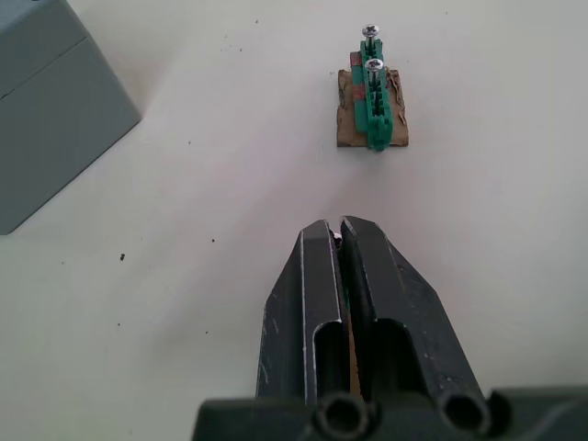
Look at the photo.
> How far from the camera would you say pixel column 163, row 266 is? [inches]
4.5 inches
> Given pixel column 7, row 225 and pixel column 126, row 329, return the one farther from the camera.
pixel column 7, row 225
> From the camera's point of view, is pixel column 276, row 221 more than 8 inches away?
no
